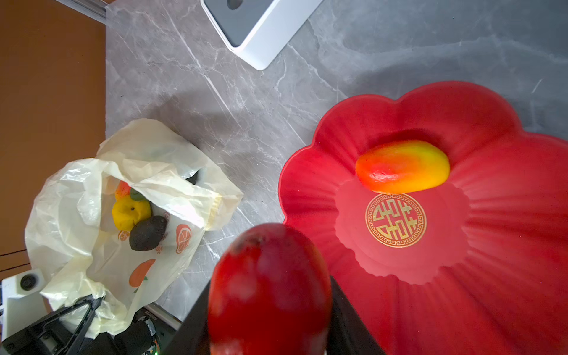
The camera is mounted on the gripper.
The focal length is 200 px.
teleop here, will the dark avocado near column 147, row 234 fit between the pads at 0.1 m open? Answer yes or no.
Yes.

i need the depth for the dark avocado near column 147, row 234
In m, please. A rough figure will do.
0.40 m.

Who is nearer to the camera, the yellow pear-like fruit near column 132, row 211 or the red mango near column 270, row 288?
The red mango.

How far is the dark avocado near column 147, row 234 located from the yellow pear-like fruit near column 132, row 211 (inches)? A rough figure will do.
3 in.

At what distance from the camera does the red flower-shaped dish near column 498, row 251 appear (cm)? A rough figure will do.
18 cm.

